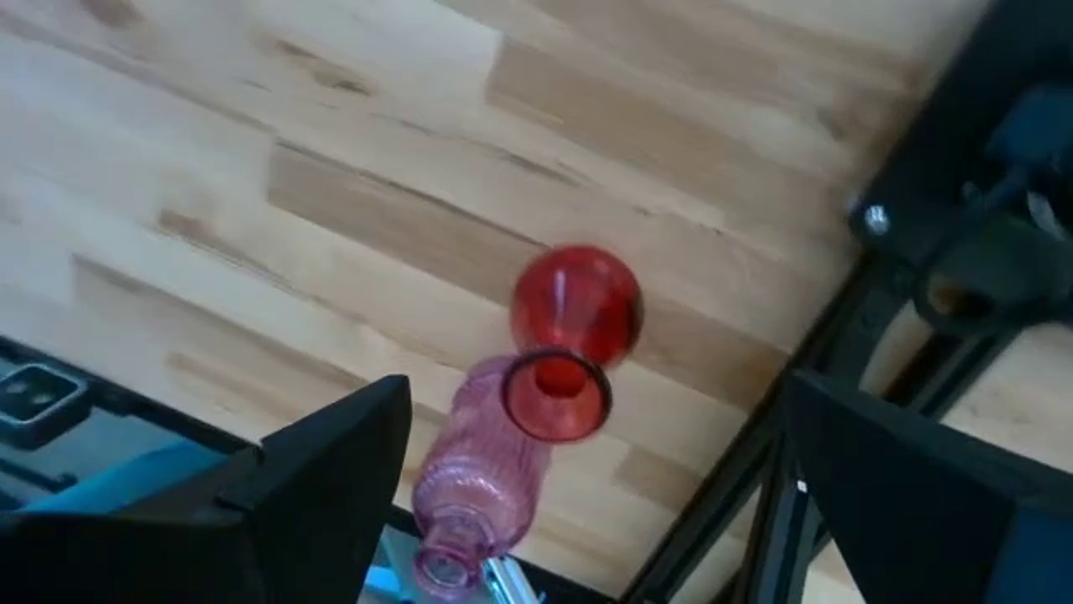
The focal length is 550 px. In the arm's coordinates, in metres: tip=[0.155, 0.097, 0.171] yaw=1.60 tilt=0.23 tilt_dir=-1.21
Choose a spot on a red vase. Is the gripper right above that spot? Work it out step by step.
Red vase: at (575, 307)
Where the gripper would land: (648, 188)
Error right in the picture ≈ -0.026 m
Error up in the picture ≈ -0.046 m
Picture right, in the arm's axes = (cos(yaw), sin(yaw)) = (cos(1.60), sin(1.60)) = (-0.029, 1.000)
Picture up, in the arm's axes = (-sin(yaw), cos(yaw)) = (-1.000, -0.029)
Move = error right × picture right + error up × picture up = -0.026 × (-0.029, 1.000) + (-0.046) × (-1.000, -0.029) = (0.047, -0.025) m
New position = tip + move = (0.155, 0.097) + (0.047, -0.025) = (0.202, 0.072) m
Length of the move = √(0.047² + (-0.025)²) = 0.053 m
Lined up (within 0.02 m)? 0.053 ≥ 0.02, so no
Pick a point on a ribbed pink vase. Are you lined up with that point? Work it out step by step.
Ribbed pink vase: at (487, 462)
Where the gripper would land: (648, 188)
Error right in the picture ≈ -0.060 m
Error up in the picture ≈ -0.111 m
Picture right, in the arm's axes = (cos(yaw), sin(yaw)) = (cos(1.60), sin(1.60)) = (-0.029, 1.000)
Picture up, in the arm's axes = (-sin(yaw), cos(yaw)) = (-1.000, -0.029)
Move = error right × picture right + error up × picture up = -0.060 × (-0.029, 1.000) + (-0.111) × (-1.000, -0.029) = (0.113, -0.057) m
New position = tip + move = (0.155, 0.097) + (0.113, -0.057) = (0.268, 0.040) m
Length of the move = √(0.113² + (-0.057)²) = 0.127 m
Lined up (within 0.02 m)? 0.127 ≥ 0.02, so no
